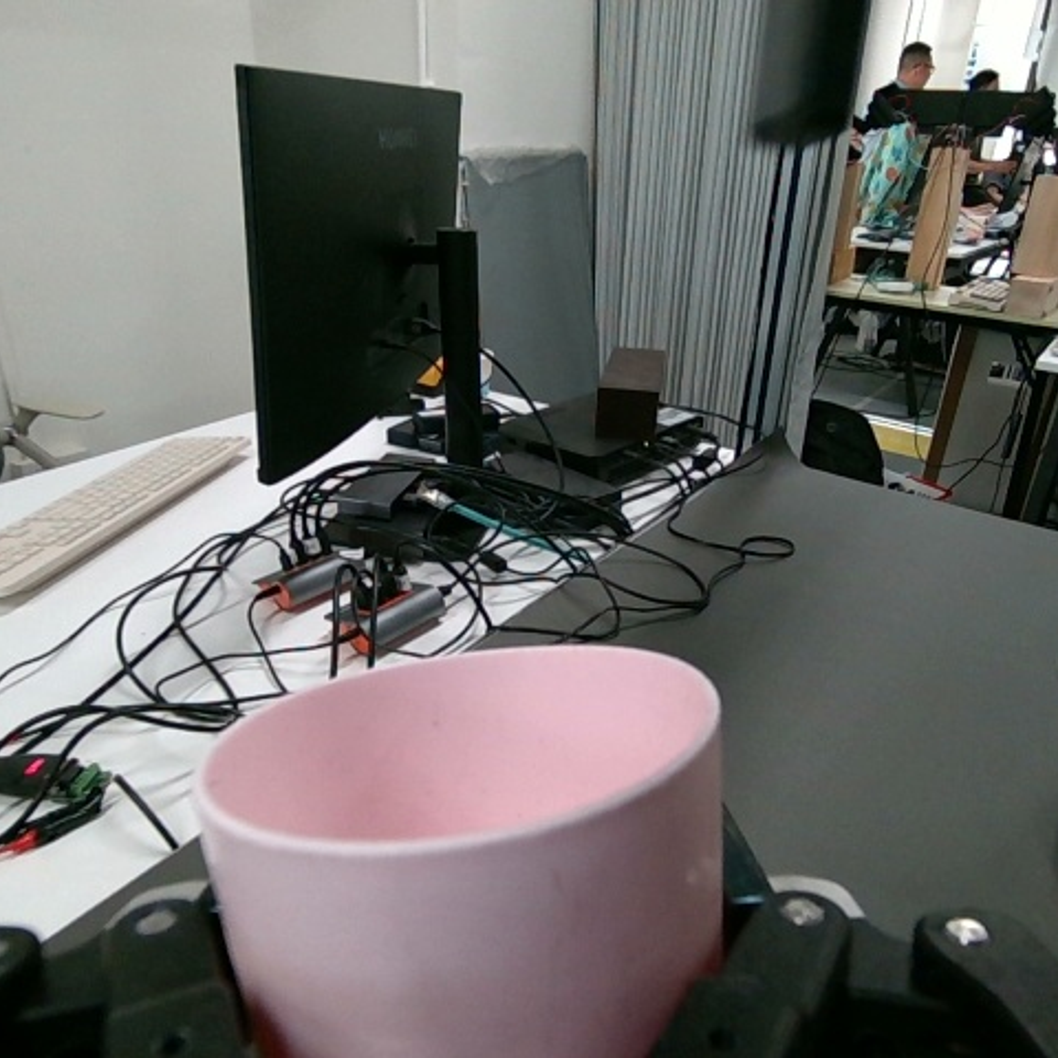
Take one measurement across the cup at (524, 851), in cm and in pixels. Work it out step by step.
Actual span: about 6.8 cm
Endpoints: (206, 851), (719, 851)
Apparent span = 719 - 206 = 513 px
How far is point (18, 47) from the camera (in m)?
1.839
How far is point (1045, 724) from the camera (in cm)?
69.8
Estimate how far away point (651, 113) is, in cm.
229.1
